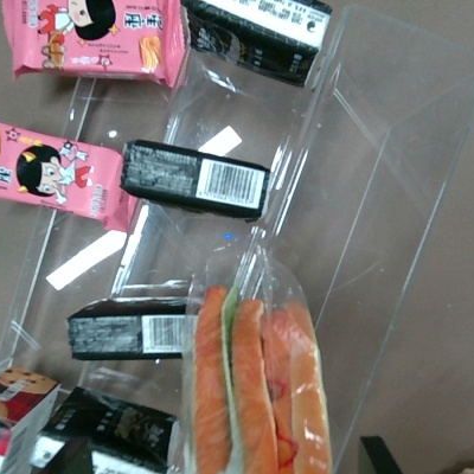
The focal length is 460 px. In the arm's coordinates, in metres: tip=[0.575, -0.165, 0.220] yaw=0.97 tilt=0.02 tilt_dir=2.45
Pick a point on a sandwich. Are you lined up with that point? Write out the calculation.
Sandwich: pixel (261, 391)
Going straight down, the gripper lands at: (230, 441)
Gap right in the image ≈ 0.011 m
Gap up in the image ≈ 0.015 m
Image right, in the arm's axes = (cos(yaw), sin(yaw)) = (cos(0.97), sin(0.97)) = (0.565, 0.825)
Image up, in the arm's axes = (-sin(yaw), cos(yaw)) = (-0.825, 0.565)
Move = gap right * image right + gap up * image up = 0.011 * (0.565, 0.825) + 0.015 * (-0.825, 0.565) = (-0.006, 0.018) m
Target = tip + move = (0.575, -0.165) + (-0.006, 0.018) = (0.569, -0.147) m
Length of the move = sqrt((-0.006)^2 + 0.018^2) = 0.019 m
Lined up (within 0.02 m)? 0.019 < 0.02, so yes
